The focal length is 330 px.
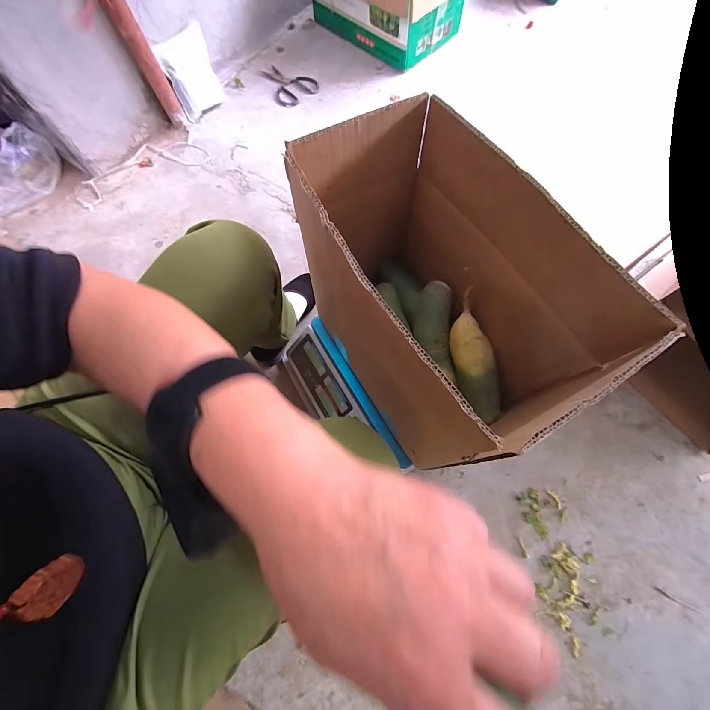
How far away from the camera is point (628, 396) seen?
0.698 m

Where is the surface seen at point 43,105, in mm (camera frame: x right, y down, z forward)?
(-807, -646, 852)

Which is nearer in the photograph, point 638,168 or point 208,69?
point 208,69

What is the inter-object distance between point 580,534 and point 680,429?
0.314m

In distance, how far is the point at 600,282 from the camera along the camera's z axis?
0.293 m

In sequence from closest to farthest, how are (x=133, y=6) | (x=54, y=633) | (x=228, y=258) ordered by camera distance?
(x=54, y=633), (x=228, y=258), (x=133, y=6)

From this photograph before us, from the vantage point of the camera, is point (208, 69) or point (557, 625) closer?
point (557, 625)

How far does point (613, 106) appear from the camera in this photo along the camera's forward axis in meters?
1.313

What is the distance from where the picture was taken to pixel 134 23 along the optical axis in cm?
86.7

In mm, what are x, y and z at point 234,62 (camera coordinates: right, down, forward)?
(-441, -1069, 1199)

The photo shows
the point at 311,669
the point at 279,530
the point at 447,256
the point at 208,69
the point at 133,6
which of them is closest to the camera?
the point at 279,530

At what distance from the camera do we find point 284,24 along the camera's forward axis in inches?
49.92

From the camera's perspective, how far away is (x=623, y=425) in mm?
692

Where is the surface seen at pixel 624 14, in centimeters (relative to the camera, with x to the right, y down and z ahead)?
(101.1, -127.7, 123.2)

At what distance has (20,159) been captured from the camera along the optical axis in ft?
3.492

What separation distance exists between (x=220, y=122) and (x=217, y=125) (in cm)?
1.5

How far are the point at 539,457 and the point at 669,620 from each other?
1.093ft

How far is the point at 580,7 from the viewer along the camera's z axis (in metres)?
1.243

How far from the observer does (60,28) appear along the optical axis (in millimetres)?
783

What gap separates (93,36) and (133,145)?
0.280 metres

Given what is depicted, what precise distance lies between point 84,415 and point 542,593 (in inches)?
30.31

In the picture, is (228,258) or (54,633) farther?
(228,258)

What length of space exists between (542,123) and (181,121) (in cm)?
141.4
